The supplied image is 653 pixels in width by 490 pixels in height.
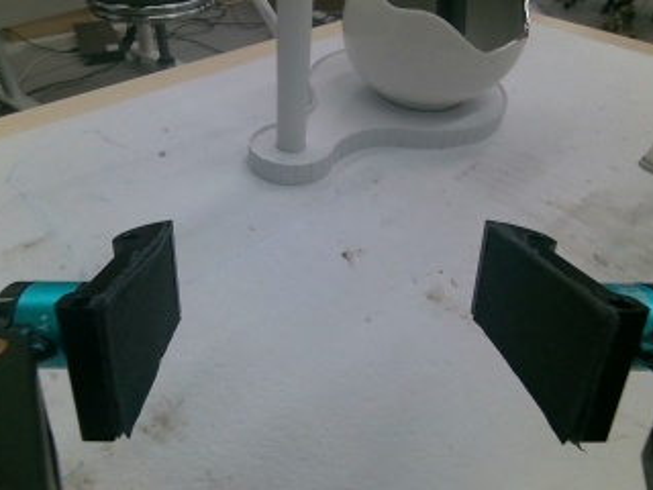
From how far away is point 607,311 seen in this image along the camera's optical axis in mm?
73

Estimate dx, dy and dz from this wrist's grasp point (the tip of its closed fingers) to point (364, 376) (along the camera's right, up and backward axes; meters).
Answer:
(0.016, -0.050, -0.082)

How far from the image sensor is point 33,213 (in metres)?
0.250

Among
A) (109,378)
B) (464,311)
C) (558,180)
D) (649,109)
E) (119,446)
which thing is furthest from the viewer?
(649,109)

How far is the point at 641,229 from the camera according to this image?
0.290m

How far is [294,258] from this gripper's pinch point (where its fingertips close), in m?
0.130

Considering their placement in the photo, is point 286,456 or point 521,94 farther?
point 521,94

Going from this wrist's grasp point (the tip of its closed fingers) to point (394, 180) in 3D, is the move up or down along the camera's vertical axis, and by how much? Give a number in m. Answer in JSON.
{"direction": "up", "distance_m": 0.051}

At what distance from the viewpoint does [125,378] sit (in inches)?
2.87

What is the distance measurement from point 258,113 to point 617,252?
0.265m

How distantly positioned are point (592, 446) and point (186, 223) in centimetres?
22.1

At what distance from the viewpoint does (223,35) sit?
2.102 m

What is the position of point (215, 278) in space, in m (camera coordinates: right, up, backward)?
(-0.058, -0.018, -0.227)

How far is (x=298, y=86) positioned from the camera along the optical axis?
269 millimetres

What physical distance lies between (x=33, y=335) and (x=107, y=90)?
0.369 meters

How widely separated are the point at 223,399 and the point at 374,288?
94 millimetres

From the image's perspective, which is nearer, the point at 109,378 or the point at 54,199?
the point at 109,378

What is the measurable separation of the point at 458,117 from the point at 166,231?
11.95 inches

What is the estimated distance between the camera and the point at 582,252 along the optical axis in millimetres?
269

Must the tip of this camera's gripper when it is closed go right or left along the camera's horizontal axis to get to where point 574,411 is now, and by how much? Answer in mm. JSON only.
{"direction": "right", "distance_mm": 43}

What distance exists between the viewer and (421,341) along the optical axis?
212mm

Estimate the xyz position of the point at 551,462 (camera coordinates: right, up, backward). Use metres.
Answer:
(0.086, -0.084, -0.178)

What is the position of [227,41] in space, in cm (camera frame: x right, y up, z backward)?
(-46.9, 95.8, -204.9)

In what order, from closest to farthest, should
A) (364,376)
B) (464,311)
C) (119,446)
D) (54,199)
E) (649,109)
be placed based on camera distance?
(119,446), (364,376), (464,311), (54,199), (649,109)

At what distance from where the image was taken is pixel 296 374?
19.3 cm

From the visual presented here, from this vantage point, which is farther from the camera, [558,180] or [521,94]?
[521,94]

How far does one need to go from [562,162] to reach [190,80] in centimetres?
31.6
